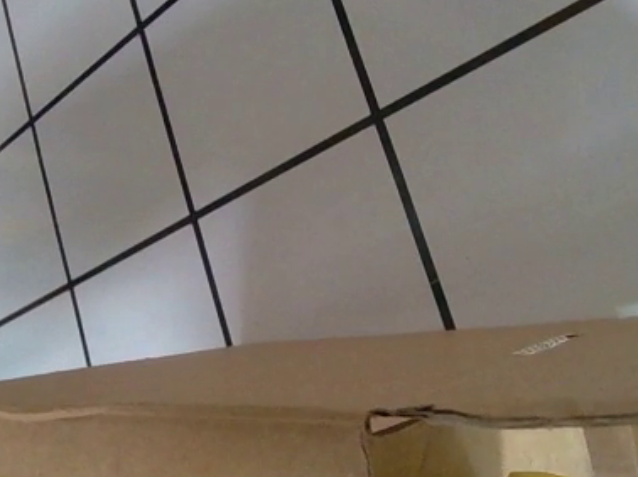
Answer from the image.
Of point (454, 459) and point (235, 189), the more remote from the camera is point (235, 189).
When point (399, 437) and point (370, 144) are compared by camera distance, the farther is point (370, 144).
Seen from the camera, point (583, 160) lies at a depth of 215 millimetres.
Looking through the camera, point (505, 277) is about 227 millimetres away.
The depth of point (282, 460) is 85 millimetres.
